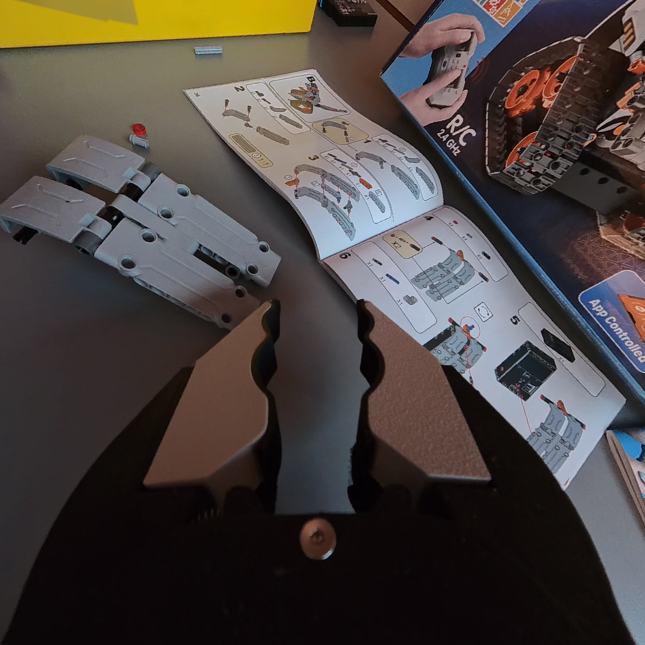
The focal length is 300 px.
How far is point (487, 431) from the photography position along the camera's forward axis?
0.07 metres

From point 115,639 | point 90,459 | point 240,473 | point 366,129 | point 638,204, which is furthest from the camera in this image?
point 366,129

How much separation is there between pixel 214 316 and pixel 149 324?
0.115ft

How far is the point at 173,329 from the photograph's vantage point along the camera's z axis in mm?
155

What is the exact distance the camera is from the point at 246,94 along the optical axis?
248 millimetres

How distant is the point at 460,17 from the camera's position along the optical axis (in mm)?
209

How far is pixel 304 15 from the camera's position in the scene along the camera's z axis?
298mm

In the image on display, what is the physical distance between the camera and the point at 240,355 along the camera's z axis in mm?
97

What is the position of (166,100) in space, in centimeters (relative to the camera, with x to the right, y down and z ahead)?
(-11.5, -16.3, 22.7)

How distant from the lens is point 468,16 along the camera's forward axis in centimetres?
20.6

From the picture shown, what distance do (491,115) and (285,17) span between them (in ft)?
0.75

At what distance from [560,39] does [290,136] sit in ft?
0.56

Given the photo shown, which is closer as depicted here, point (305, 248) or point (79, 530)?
point (79, 530)

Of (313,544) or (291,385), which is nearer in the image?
(313,544)

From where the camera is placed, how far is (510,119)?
0.19 meters

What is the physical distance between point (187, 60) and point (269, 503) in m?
0.33

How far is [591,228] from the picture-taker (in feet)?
0.56

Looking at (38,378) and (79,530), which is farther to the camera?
(38,378)

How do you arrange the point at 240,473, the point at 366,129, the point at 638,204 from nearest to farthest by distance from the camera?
the point at 240,473, the point at 638,204, the point at 366,129

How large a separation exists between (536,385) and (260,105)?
28.5cm

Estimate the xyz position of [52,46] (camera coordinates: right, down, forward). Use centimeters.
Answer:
(-19.6, -19.9, 22.4)

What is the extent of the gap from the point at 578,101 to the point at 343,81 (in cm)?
19.8

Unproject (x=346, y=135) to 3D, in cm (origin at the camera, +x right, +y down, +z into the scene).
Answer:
(1.9, -14.6, 24.1)
